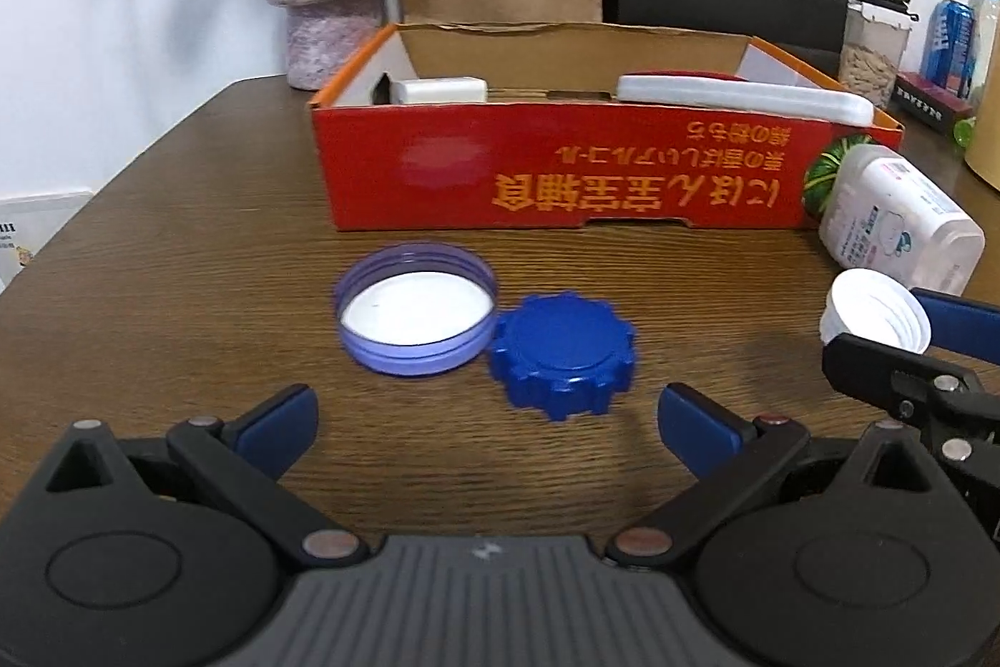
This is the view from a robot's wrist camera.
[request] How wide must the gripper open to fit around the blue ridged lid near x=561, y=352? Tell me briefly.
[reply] Somewhere near 0.050 m.
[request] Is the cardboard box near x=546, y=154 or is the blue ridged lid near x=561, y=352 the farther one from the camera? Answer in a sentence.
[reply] It's the cardboard box.
